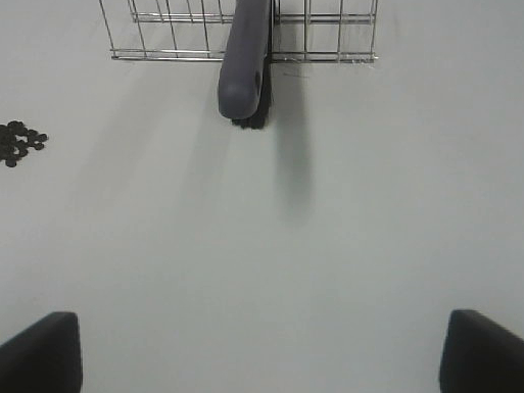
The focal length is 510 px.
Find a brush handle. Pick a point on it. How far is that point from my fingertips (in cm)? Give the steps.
Where the fingertips would meet: at (261, 346), depth ≈ 12.0 cm
Brush handle: at (241, 74), depth ≈ 33.8 cm
Ahead = object depth - fingertip depth = 33.8 - 12.0 = 21.8 cm
Right of the fingertips ≈ -1.3 cm
Down from the fingertips ≈ -12.4 cm
Total distance = √(ahead² + right² + down²) = √(21.8² + (-1.3)² + (-12.4)²) = 25.1 cm
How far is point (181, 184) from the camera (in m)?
0.465
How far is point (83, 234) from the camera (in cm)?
43.5
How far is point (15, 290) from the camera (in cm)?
40.3
